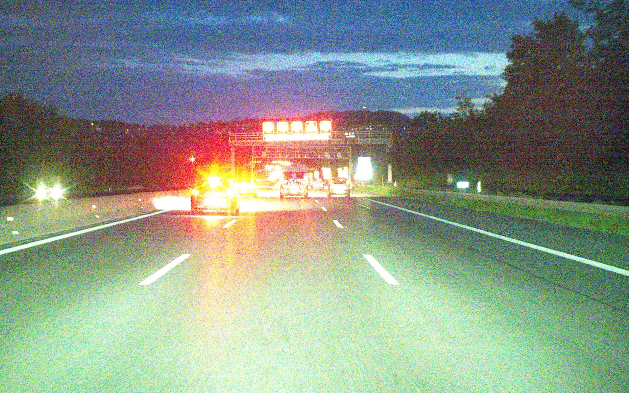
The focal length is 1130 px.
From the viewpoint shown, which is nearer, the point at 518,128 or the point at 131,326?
the point at 131,326

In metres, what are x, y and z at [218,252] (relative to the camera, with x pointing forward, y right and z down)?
(22.21, -1.89, 1.09)

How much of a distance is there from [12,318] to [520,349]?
208 inches

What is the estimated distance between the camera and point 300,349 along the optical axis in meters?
9.94

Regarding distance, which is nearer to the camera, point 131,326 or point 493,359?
point 493,359

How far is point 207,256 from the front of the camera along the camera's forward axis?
68.7 feet

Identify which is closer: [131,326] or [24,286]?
[131,326]

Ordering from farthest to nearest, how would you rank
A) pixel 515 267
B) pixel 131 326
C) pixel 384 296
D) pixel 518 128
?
pixel 518 128 > pixel 515 267 > pixel 384 296 > pixel 131 326

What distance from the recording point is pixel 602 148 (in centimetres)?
4968

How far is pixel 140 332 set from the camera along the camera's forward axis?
10837mm

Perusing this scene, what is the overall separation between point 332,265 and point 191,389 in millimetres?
11398

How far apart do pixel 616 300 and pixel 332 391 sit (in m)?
7.17

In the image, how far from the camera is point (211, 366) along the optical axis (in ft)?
29.9

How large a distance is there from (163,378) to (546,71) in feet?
174

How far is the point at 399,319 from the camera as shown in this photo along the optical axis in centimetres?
1200

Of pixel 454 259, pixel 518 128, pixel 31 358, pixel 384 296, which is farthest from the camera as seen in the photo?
pixel 518 128

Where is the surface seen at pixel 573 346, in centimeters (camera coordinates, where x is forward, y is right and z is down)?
(1026, 236, 135)

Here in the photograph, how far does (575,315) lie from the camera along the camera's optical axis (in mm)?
12499

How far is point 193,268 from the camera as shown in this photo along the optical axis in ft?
59.6

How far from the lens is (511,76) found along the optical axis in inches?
2554

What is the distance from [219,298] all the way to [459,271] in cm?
549

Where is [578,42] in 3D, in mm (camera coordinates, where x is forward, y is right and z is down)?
(63313, 14844, -8605)

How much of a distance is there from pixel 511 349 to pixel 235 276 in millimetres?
7436
